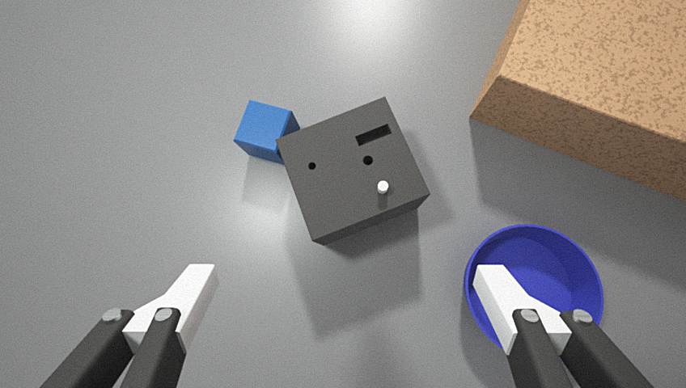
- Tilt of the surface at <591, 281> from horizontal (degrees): 78
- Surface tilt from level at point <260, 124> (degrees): 0
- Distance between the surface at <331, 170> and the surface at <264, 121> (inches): 3
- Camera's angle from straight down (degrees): 13
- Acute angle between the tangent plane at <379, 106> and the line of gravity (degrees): 90
